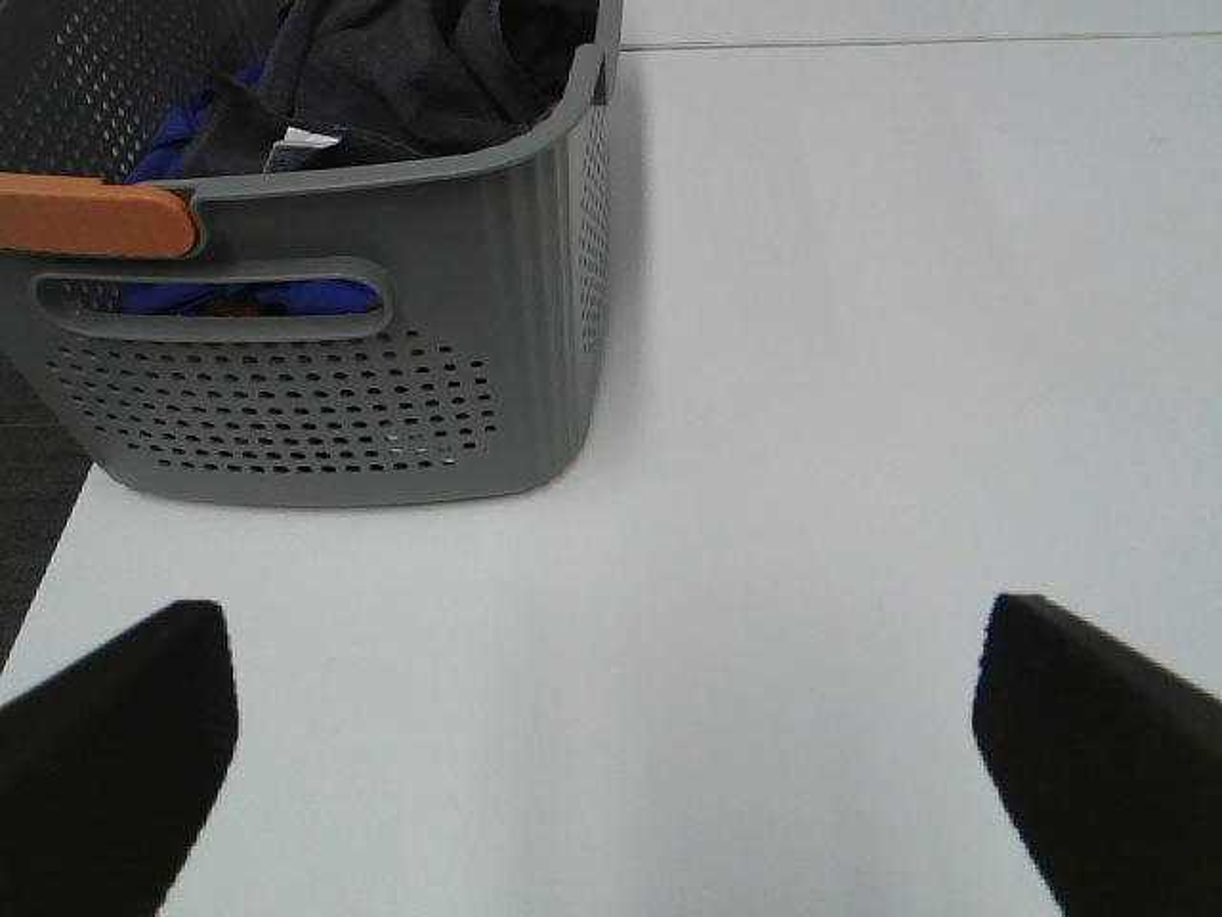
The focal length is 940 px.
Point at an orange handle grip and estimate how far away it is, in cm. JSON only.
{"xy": [96, 214], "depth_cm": 28.6}
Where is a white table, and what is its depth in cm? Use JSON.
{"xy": [860, 383], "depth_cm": 47.6}
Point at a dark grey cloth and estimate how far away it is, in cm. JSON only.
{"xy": [411, 65], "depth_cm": 49.6}
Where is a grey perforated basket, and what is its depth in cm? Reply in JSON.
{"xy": [327, 365], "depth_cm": 35.2}
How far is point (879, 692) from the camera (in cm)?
37.2
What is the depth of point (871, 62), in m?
0.668
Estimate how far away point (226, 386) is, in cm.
36.3
